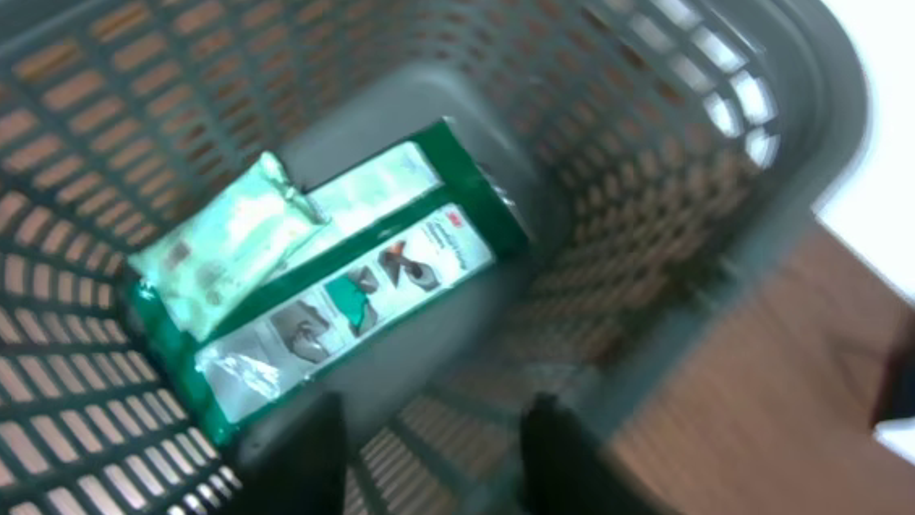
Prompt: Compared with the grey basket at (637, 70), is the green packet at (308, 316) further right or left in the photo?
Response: left

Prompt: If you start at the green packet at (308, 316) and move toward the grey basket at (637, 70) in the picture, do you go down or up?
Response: up

